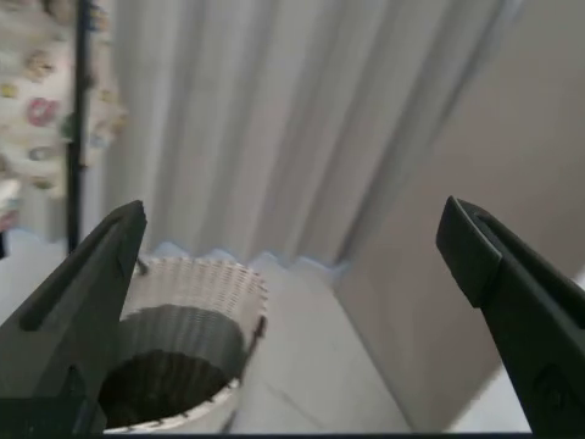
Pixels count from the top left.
### Who's farther from the camera here, pixel [562, 229] or pixel [74, 40]?
pixel [562, 229]

### I need to know: is pixel [384, 421] nearer the camera than pixel [316, 139] is?
yes

### So is pixel [219, 243] further from the camera than 2.7 m, would you say?
no

### depth of pixel [295, 214]
1.63 m

### How far is pixel [74, 40] located from pixel [562, 229]?
1.09 m

